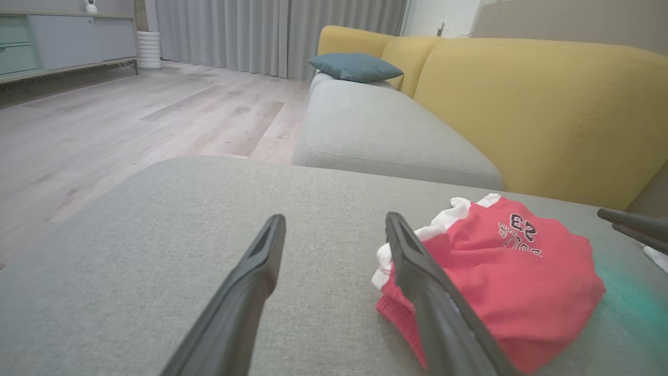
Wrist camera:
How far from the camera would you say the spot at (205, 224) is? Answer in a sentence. The estimated depth of the spot at (205, 224) from the camera is 27.8 cm.
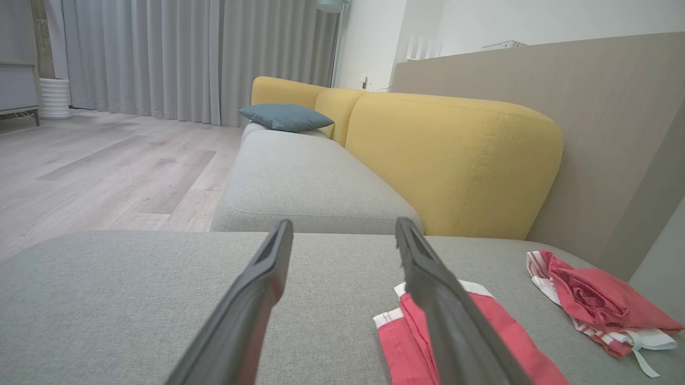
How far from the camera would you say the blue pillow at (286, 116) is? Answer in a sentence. The estimated depth of the blue pillow at (286, 116) from the camera is 164.8 cm.
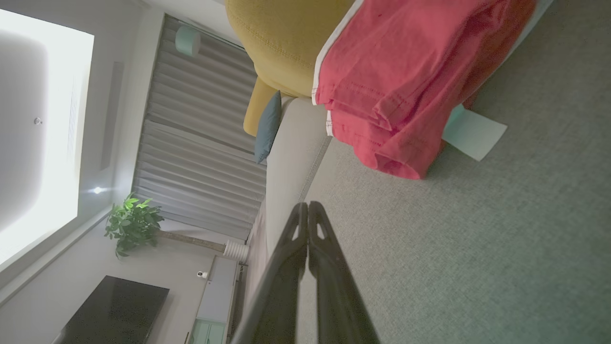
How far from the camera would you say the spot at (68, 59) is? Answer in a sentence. The estimated depth of the spot at (68, 59) from the camera is 212.4 cm.
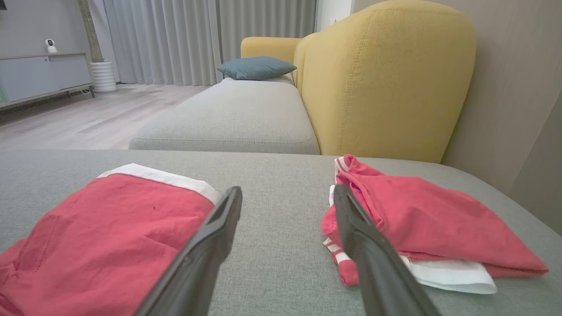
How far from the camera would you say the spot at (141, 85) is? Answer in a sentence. The estimated depth of the spot at (141, 85) from the camera is 361.0 cm.
